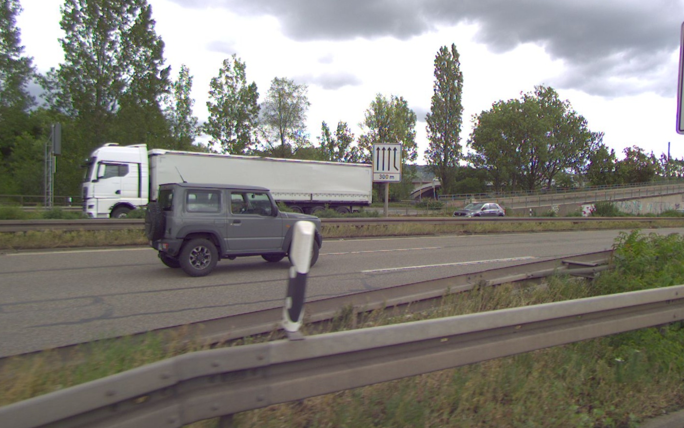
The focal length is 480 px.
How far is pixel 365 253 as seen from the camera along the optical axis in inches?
510

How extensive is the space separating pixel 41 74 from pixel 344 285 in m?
38.7

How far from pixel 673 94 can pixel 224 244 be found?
24.3 ft

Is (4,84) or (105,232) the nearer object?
(105,232)

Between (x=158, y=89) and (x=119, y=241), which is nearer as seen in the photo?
(x=119, y=241)

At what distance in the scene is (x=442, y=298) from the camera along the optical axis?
217 inches

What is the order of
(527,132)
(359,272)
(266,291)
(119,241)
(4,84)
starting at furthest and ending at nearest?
1. (527,132)
2. (4,84)
3. (359,272)
4. (119,241)
5. (266,291)

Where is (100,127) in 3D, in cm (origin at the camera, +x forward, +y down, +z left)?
(3762, -647, 1885)

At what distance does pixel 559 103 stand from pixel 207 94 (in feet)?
178

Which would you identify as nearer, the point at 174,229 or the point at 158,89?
the point at 174,229

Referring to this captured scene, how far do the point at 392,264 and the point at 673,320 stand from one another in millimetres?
6470

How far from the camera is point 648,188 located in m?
71.1

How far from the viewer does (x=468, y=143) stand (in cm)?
6907

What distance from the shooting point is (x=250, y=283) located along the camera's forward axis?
827cm

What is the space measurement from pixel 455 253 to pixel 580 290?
6589mm

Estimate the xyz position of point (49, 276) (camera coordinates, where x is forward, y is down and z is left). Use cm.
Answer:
(862, 107, 518)

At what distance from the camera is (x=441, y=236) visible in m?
19.2

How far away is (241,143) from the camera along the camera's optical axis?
165ft

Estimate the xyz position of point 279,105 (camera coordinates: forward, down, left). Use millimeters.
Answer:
(46871, -10224, 6090)

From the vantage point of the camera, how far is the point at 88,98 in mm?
36126

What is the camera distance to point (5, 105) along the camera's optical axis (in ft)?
108

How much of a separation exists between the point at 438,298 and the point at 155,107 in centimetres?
3815

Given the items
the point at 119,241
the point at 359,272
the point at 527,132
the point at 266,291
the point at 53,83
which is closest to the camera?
the point at 266,291
